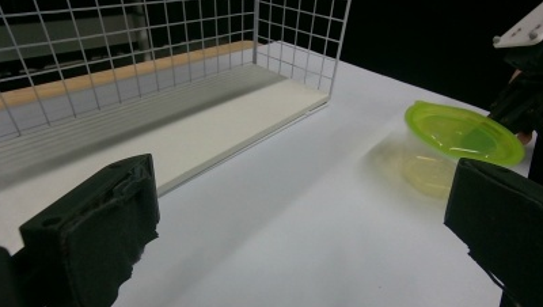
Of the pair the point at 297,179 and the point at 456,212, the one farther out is the point at 297,179.
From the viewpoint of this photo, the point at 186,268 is 207 mm away.
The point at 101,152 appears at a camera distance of 278 mm.
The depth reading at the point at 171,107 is 356 mm.
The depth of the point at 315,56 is 598 mm.
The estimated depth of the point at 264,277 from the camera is 206 mm.
